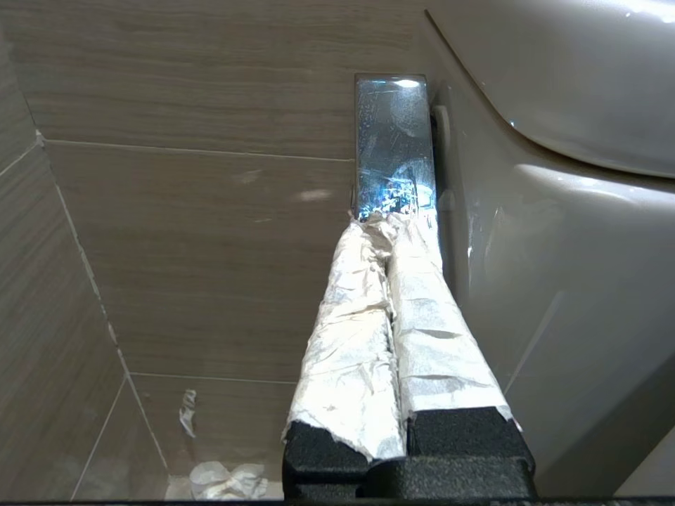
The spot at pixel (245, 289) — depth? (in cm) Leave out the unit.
50.9
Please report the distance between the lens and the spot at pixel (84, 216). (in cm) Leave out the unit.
44.7
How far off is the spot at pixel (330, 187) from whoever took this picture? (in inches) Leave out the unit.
17.1
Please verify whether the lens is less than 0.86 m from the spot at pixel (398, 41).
yes
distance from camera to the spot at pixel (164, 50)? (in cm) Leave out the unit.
36.0
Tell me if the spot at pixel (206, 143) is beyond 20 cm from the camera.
yes
